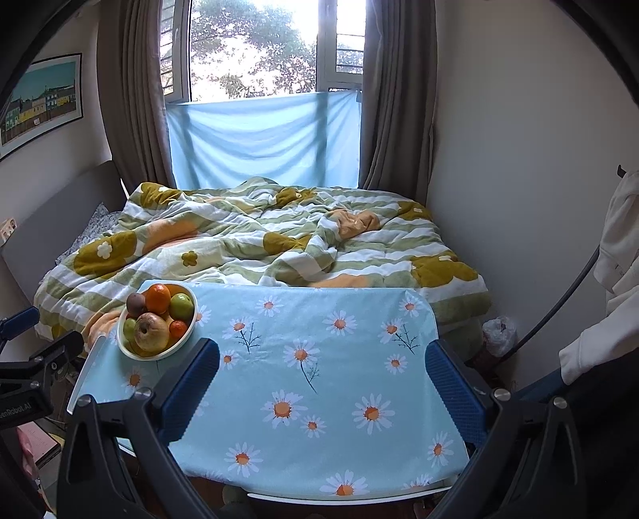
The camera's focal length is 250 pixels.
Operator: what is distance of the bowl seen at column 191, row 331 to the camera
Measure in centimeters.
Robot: Around 38.6 cm.
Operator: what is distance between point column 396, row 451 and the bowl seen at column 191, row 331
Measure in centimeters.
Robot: Around 38.7 cm.
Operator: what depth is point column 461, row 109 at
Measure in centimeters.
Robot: Around 84.7 cm.
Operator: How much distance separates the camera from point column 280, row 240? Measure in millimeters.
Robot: Around 899 mm.
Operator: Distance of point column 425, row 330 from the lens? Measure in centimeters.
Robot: Around 42.1 cm.
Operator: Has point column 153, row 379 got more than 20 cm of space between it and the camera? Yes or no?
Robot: Yes.
